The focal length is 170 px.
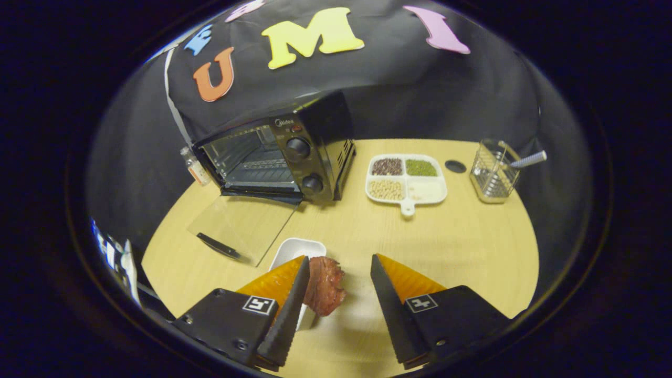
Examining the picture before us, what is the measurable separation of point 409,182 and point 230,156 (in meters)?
0.467

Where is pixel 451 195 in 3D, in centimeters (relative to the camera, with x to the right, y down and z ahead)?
(22.1, 0.8, 28.7)

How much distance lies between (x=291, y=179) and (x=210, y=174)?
0.249 m

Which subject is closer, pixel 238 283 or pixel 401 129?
pixel 238 283

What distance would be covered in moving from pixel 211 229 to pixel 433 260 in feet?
1.601

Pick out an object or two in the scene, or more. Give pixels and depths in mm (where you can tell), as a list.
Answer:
- pale wood-grain desk (473,247): 199 mm
- small white rectangular dish (294,249): 236 mm
- small clear bottle (195,167)
- toaster oven (278,155)
- wire mesh holder (492,173)

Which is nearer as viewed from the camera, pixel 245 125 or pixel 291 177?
pixel 245 125

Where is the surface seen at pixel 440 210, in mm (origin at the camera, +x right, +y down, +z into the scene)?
(183, 40, 268)

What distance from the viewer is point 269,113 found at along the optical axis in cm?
23.0

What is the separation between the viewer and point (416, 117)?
47.8cm

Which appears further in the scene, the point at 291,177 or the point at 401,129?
the point at 401,129

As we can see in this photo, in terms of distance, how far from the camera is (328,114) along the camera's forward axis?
0.278 m

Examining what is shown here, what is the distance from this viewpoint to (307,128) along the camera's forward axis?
0.697 feet

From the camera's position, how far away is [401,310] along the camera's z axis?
62 millimetres

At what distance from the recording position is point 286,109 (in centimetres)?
21.4

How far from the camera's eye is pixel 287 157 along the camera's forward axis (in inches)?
9.63

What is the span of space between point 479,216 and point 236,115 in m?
0.918

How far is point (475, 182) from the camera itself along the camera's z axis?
0.923 ft
